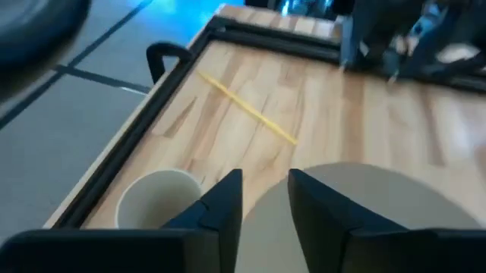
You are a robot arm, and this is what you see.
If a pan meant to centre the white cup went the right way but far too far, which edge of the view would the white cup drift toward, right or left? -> right
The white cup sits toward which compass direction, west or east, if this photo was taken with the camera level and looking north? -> west
